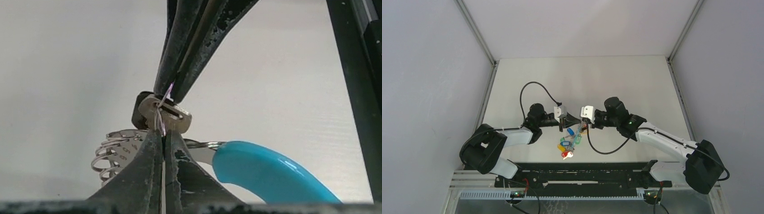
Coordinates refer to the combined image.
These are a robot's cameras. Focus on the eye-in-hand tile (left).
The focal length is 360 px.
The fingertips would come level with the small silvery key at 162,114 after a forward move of 0.01 m.
